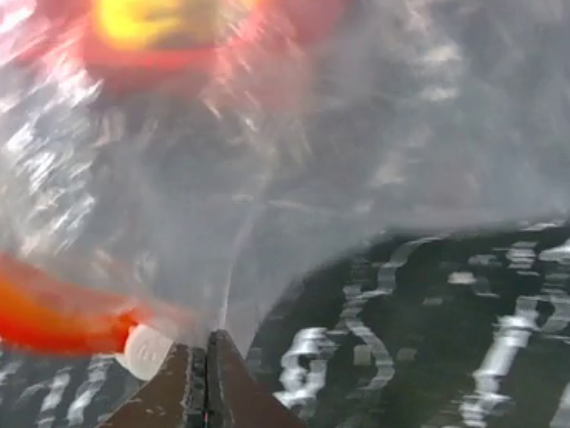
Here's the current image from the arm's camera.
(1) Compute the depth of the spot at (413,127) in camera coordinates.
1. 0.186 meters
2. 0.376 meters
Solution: 2. 0.376 meters
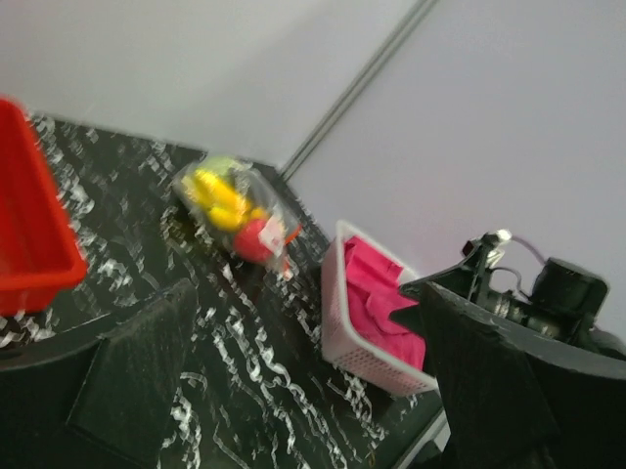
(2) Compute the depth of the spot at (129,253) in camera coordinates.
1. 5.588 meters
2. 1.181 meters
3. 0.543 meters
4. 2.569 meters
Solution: 3. 0.543 meters
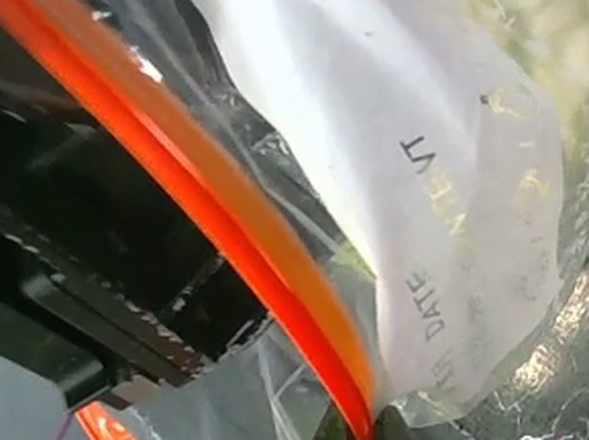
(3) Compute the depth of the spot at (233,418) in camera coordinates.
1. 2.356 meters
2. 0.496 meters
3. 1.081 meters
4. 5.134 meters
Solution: 2. 0.496 meters
